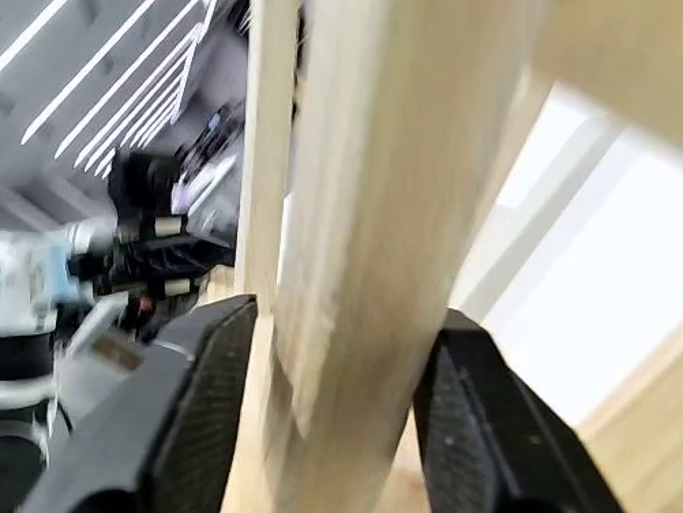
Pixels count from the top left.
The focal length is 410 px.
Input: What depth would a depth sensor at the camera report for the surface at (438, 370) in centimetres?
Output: 7.2 centimetres
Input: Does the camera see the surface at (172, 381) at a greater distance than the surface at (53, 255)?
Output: no
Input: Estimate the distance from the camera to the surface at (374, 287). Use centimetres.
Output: 6.6 centimetres
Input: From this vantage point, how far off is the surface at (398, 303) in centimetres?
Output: 6.8 centimetres
